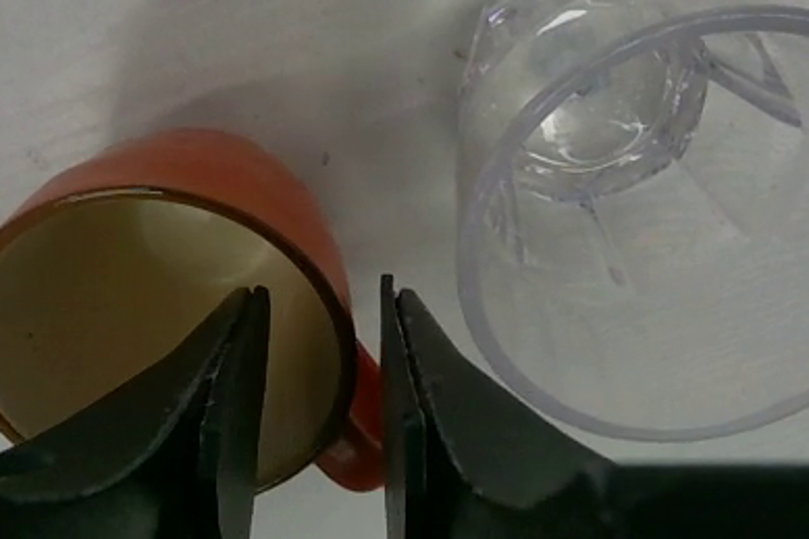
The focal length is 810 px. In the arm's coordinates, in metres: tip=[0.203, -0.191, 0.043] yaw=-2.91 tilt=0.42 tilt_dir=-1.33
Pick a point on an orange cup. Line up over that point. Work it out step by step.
Orange cup: at (115, 259)
Going straight down, the gripper lands at: (317, 331)
Offset right in the image ~ -0.041 m
Offset up in the image ~ 0.005 m
Image right, in the arm's axes = (cos(yaw), sin(yaw)) = (cos(-2.91), sin(-2.91)) = (-0.973, -0.230)
Image up, in the arm's axes = (-sin(yaw), cos(yaw)) = (0.230, -0.973)
Move = offset right * image right + offset up * image up = -0.041 * (-0.973, -0.230) + 0.005 * (0.230, -0.973) = (0.041, 0.005) m
New position = tip + move = (0.203, -0.191) + (0.041, 0.005) = (0.244, -0.186) m
Length of the move = sqrt(0.041**2 + 0.005**2) = 0.041 m
Already lined up (within 0.02 m)? 0.041 >= 0.02, so no
